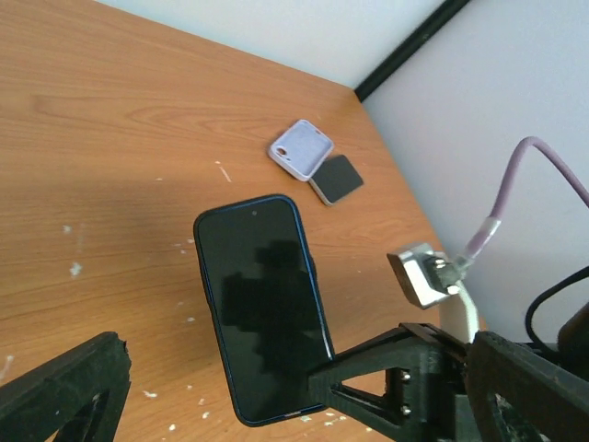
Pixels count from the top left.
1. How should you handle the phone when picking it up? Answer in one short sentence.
Grip it gently by its side edges and avoid pressing hard on the screen.
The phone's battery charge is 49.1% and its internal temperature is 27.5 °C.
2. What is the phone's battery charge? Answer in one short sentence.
The phone's battery charge is 49.1%.
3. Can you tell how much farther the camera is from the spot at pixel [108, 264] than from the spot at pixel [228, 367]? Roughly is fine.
8cm
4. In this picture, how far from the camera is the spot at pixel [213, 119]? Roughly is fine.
51cm
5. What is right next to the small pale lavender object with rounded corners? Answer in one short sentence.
A small, dark, flat square object is right next to it.
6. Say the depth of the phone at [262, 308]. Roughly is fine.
25cm
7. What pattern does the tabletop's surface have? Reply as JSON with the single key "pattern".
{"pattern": "wood grain"}
